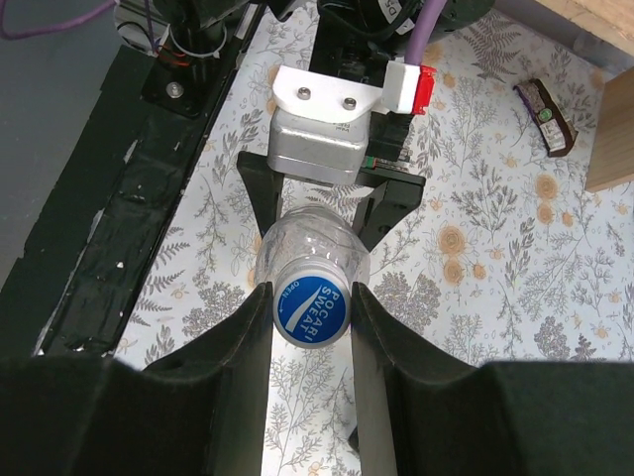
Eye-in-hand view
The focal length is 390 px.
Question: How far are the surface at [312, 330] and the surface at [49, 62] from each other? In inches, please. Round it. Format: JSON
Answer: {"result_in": 19}

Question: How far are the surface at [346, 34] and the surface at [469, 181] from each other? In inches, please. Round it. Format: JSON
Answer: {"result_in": 14}

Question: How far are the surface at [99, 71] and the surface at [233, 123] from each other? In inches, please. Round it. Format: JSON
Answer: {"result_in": 6}

